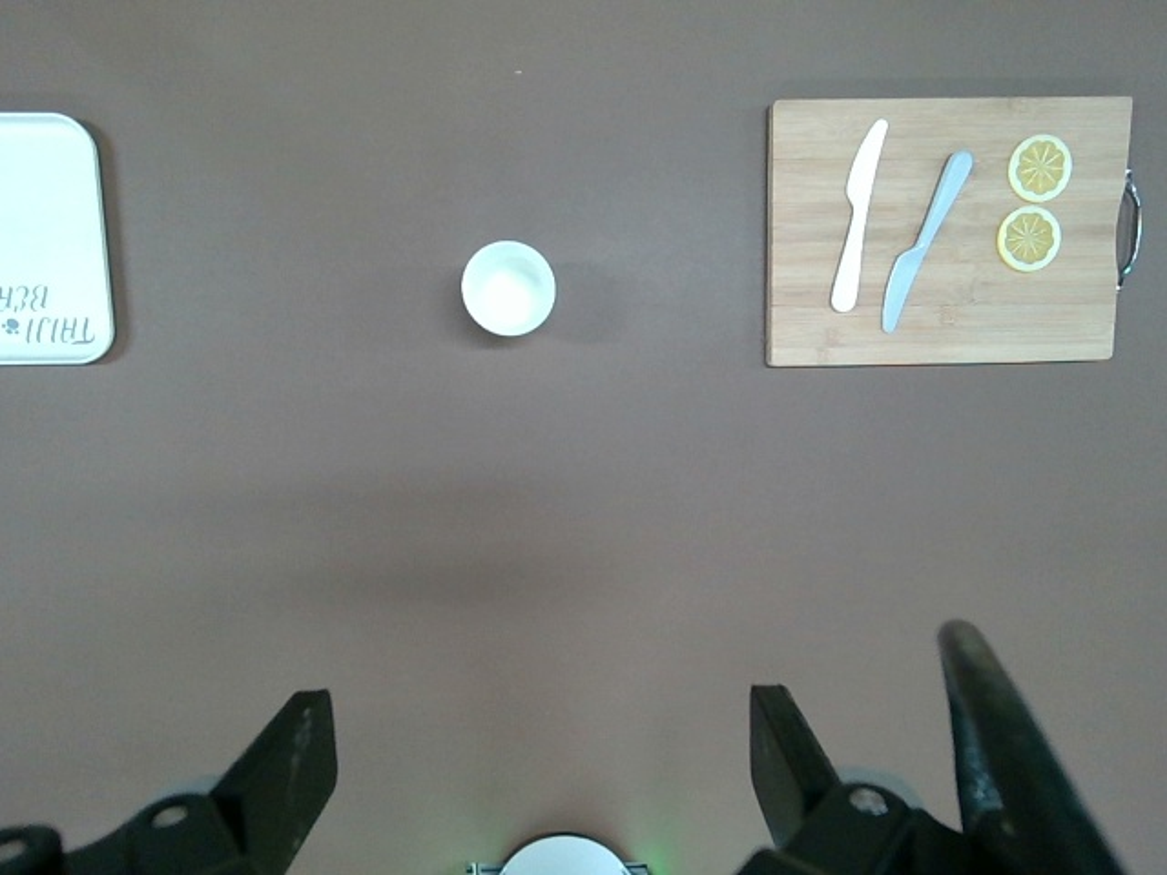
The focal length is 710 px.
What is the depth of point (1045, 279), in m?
0.664
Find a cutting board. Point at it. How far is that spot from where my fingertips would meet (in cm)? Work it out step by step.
Where the fingertips would meet: at (541, 697), depth ~ 16.4 cm
Cutting board: at (974, 310), depth ~ 66.5 cm
Forward = object depth - fingertip depth = 66.5 - 16.4 = 50.1 cm
Right of the fingertips ~ 37.8 cm
Down from the fingertips ~ -18.3 cm
Straight-line distance = sqrt(forward**2 + right**2 + down**2) = sqrt(50.1**2 + 37.8**2 + (-18.3)**2) = 65.4 cm
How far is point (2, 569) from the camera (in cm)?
67.9
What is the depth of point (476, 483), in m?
0.681
